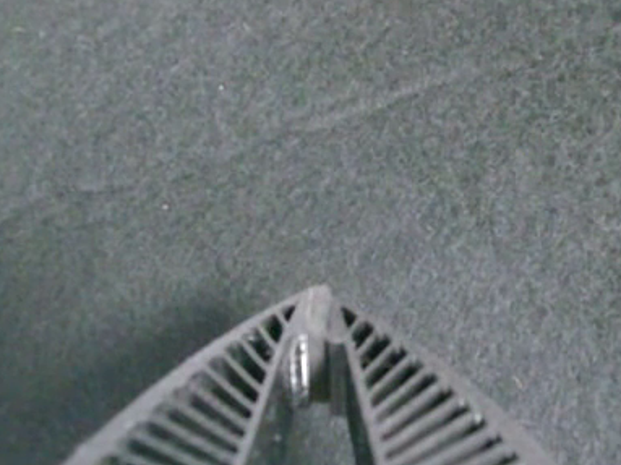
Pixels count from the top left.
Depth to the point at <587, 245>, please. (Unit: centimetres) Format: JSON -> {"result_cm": 15.2}
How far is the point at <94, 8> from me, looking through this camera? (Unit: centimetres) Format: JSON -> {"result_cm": 20.8}
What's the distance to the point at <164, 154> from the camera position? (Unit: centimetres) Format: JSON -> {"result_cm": 18.6}
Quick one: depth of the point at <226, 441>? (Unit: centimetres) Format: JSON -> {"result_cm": 9.9}
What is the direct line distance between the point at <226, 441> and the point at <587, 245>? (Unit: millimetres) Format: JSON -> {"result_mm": 91}
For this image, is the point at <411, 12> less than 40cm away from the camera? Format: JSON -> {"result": true}
